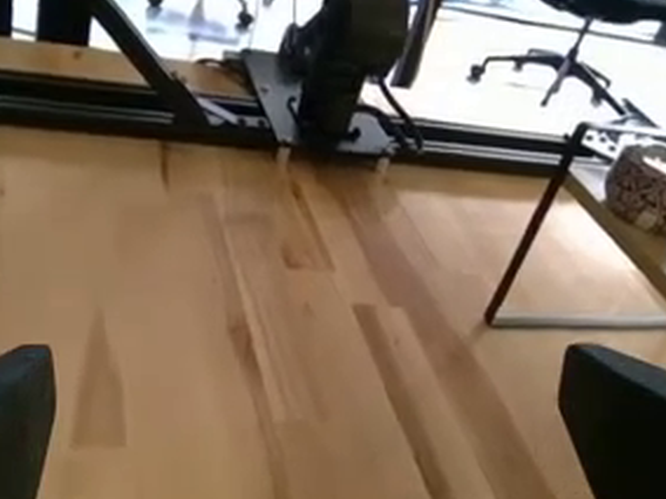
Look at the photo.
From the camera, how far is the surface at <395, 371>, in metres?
around 0.556 m
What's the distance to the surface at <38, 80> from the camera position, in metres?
around 0.698 m
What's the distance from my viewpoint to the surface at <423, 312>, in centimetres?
around 62.0 cm
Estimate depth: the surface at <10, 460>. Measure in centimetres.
around 8.6 cm
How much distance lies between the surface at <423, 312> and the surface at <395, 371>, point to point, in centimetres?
around 7.9 cm
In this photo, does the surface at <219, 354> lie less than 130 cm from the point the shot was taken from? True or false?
true
